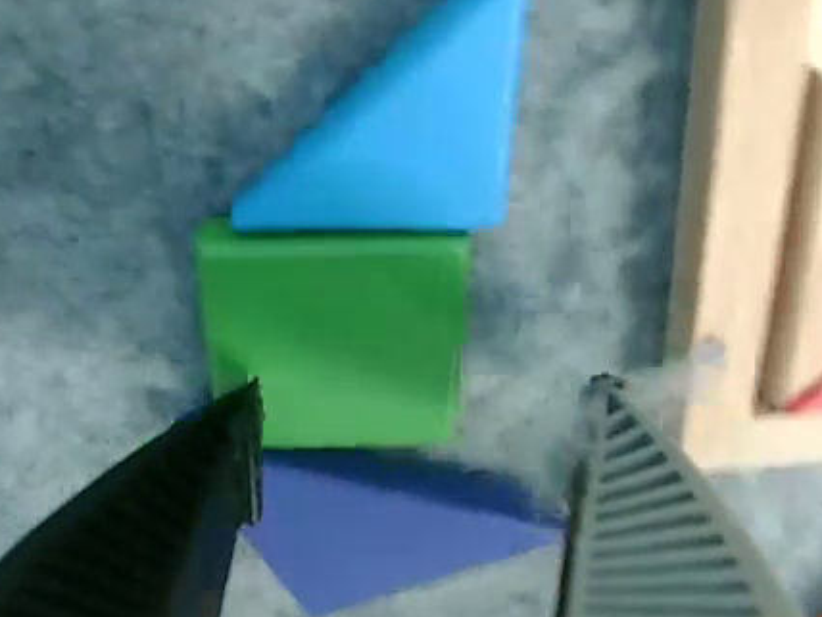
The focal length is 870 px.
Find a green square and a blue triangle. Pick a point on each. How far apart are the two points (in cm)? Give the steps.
Green square: pixel (346, 325), depth ≈ 11.7 cm
Blue triangle: pixel (411, 152), depth ≈ 10.4 cm
Gap across the image ≈ 2.3 cm
Depth gap = 11.7 - 10.4 = 1.3 cm
Total distance = √(gap across the image² + depth gap²) = √(2.3² + 1.3²) = 2.6 cm
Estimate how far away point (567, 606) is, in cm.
8.2
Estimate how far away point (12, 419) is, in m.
0.138
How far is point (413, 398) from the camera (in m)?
0.122
